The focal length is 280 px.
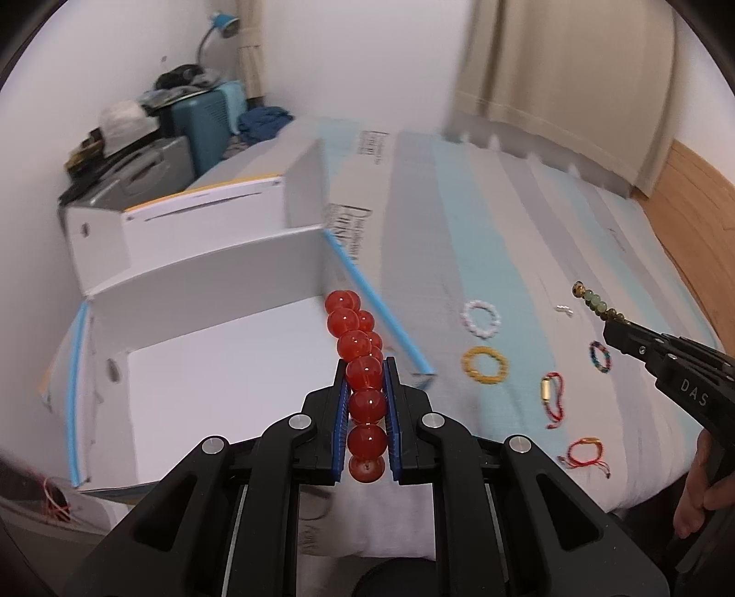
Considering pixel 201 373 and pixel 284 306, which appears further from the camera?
pixel 284 306

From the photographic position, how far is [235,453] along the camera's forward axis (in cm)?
6.7

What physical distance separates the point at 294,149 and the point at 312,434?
1007 millimetres

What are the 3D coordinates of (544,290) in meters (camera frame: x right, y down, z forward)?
(0.366, -0.023, 0.496)

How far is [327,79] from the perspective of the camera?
0.92 metres

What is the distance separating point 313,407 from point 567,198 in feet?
4.06

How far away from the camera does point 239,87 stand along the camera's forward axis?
811 mm

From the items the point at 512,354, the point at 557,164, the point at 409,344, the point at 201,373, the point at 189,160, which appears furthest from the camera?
the point at 557,164

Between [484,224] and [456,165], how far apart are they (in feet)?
1.26

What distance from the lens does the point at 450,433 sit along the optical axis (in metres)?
0.07

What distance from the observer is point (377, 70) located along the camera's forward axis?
885mm

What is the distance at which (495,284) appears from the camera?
0.49 metres

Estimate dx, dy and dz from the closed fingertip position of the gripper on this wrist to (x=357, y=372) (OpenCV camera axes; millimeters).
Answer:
(-3, -9, -30)

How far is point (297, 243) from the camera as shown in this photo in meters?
0.34

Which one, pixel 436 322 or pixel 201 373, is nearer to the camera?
pixel 201 373

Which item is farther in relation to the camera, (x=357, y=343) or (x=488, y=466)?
(x=357, y=343)

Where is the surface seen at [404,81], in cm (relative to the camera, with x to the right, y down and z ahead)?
(16.6, -92.1, 90.8)

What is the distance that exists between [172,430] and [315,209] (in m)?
0.34

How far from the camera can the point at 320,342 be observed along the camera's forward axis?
370mm

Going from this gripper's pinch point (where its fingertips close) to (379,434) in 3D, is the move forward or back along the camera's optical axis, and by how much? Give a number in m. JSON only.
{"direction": "back", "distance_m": 0.034}

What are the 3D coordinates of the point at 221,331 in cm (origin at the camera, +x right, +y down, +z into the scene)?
(-20.2, 4.2, 35.9)

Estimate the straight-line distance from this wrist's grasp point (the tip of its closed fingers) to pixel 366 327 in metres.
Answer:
0.02

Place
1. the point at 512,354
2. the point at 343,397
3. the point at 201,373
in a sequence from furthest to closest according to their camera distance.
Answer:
the point at 512,354, the point at 201,373, the point at 343,397

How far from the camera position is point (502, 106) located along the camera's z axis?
0.82 meters

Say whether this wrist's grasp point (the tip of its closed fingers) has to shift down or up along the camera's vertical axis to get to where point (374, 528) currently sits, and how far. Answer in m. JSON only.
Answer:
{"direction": "down", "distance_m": 0.203}

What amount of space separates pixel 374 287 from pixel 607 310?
0.34 m

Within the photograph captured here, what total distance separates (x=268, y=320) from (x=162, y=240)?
0.29m
